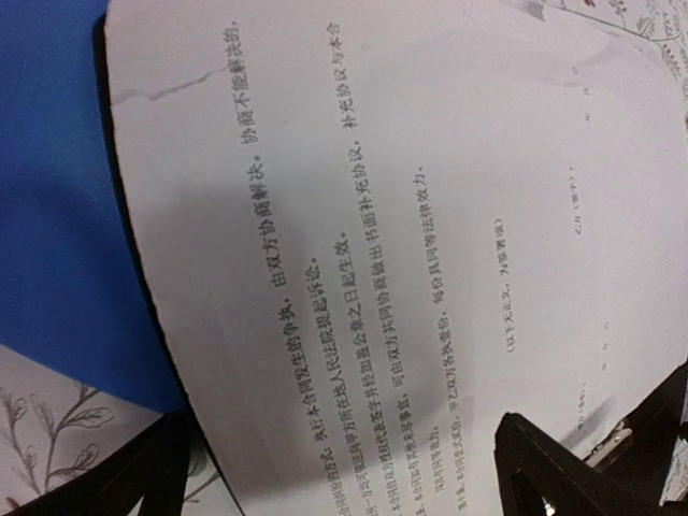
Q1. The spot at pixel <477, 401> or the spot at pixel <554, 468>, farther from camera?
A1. the spot at pixel <477, 401>

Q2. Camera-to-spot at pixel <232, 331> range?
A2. 8.3 centimeters

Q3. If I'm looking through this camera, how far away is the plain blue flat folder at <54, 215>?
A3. 7.0 centimeters

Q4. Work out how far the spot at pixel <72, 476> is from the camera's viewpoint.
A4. 8.2 centimeters

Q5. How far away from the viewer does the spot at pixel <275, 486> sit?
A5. 9.0 centimeters

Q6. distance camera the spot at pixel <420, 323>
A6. 10.3 centimeters

